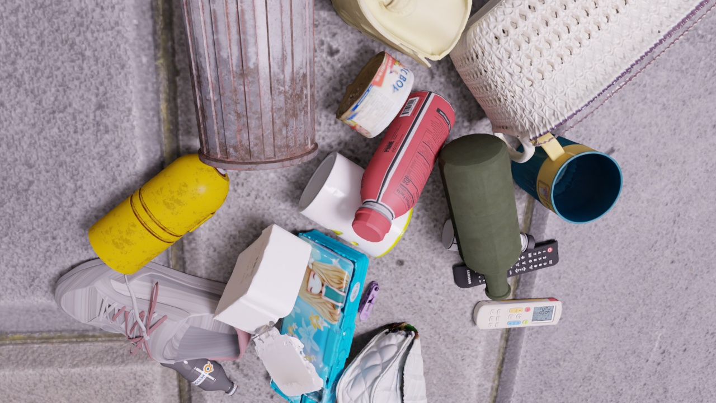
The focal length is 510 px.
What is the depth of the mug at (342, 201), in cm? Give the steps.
Edges: (310, 177), (401, 237)
Physical size ≈ 12.4 cm
Size in the image = √((401 − 310)² + (237 − 177)²) = 109 px
Distance from the camera = focal length × physical size / size in the image = 510 × 12.4 / 109 = 58.0 cm
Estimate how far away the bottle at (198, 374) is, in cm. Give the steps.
Edges: (161, 362), (236, 389)
Physical size ≈ 10.2 cm
Size in the image = √((236 − 161)² + (389 − 362)²) = 80 px
Distance from the camera = focal length × physical size / size in the image = 510 × 10.2 / 80 = 65.0 cm
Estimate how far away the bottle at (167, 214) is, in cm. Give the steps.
Edges: (101, 259), (219, 168)
Physical size ≈ 16.2 cm
Size in the image = √((219 − 101)² + (259 − 168)²) = 149 px
Distance from the camera = focal length × physical size / size in the image = 510 × 16.2 / 149 = 55.4 cm
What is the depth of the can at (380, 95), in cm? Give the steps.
Edges: (400, 62), (352, 128)
Physical size ≈ 8.6 cm
Size in the image = √((400 − 352)² + (128 − 62)²) = 82 px
Distance from the camera = focal length × physical size / size in the image = 510 × 8.6 / 82 = 53.5 cm
